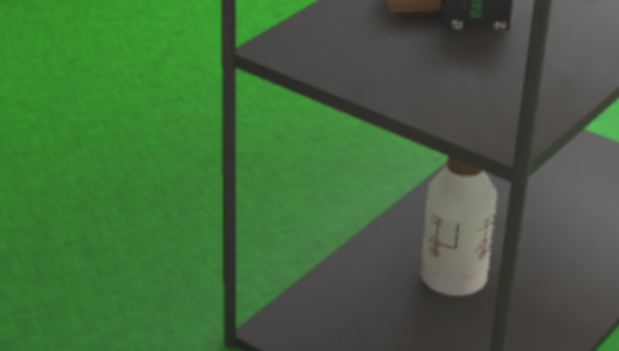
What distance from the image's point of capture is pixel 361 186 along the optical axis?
4.459 feet

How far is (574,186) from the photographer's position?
4.425ft

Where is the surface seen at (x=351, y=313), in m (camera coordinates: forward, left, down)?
(1.186, -0.035, 0.114)

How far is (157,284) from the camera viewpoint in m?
1.23

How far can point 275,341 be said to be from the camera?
1.15 m

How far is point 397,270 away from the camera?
1235mm

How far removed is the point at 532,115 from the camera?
869 millimetres

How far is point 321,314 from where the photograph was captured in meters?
1.18

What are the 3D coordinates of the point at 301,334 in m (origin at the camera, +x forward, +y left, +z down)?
(1.161, 0.007, 0.129)

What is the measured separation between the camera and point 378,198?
134.4 cm

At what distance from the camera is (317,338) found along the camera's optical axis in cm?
115.9

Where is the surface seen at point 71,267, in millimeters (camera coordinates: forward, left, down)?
(1245, 206, 80)
